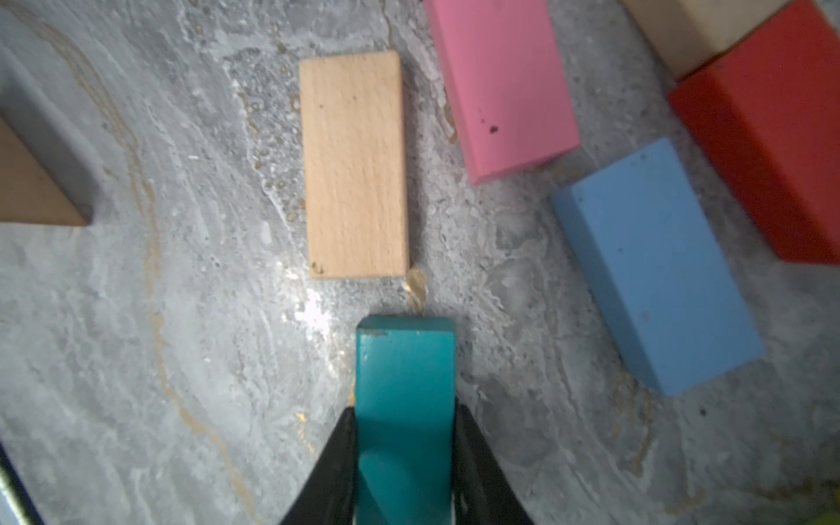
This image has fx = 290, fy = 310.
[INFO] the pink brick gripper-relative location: Right by 2.2 centimetres, up by 10.2 centimetres, forward by 3.2 centimetres.
